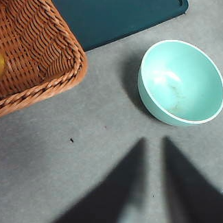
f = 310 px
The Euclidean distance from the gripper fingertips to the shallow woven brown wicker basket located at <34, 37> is 29.0 centimeters.
